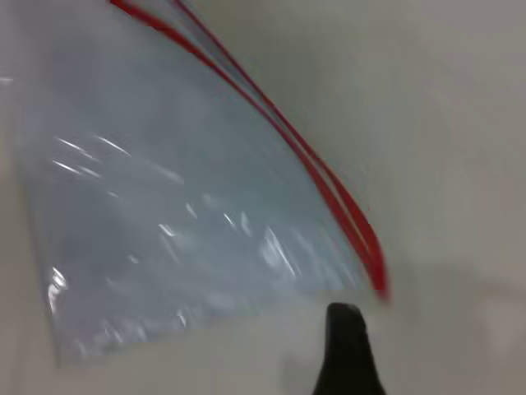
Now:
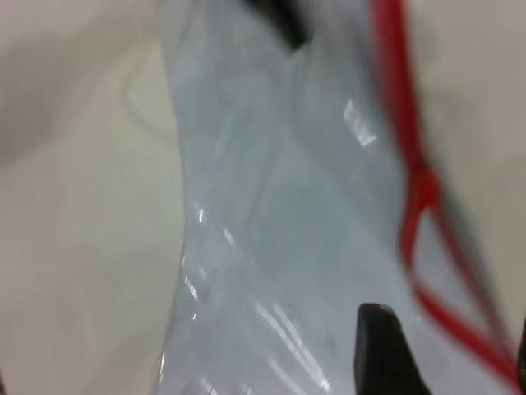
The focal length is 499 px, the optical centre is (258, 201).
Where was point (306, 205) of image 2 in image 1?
[108, 63]
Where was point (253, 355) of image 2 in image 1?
[95, 193]
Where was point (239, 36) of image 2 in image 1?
out of view
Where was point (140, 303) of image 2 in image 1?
out of view
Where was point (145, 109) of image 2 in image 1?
out of view
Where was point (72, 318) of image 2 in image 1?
out of view
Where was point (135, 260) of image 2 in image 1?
out of view
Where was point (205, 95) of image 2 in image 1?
out of view
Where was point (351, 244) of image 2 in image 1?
[153, 85]
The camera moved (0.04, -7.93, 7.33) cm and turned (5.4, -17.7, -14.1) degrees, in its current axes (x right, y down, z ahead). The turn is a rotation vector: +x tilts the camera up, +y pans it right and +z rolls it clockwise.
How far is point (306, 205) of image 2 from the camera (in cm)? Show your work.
Same point in image 1: (108, 63)
Lens distortion: small
With the camera's turn undone = (108, 63) rotated by (-5.4, 17.7, 14.1) degrees = (297, 104)
Disparity in y = 104 - 205 = -101 px
Pixels from centre = 104 - 201 = -97 px
Depth = (focal length * move down - pixels from centre * move ahead) / disparity = (499 * (-7.93) - (-97) * 7.33) / (-101) = (-3957.07 - (-711.01)) / (-101) = -3246.06 / (-101) = 32.1 cm
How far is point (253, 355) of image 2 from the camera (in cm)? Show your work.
Same point in image 1: (95, 193)
Lens distortion: small
With the camera's turn undone = (95, 193) rotated by (-5.4, 17.7, 14.1) degrees = (254, 220)
Disparity in y = 220 - 355 = -135 px
Pixels from centre = 220 - 201 = 19 px
Depth = (focal length * move down - pixels from centre * move ahead) / disparity = (499 * (-7.93) - 19 * 7.33) / (-135) = (-3957.07 - 139.27) / (-135) = -4096.34 / (-135) = 30.3 cm
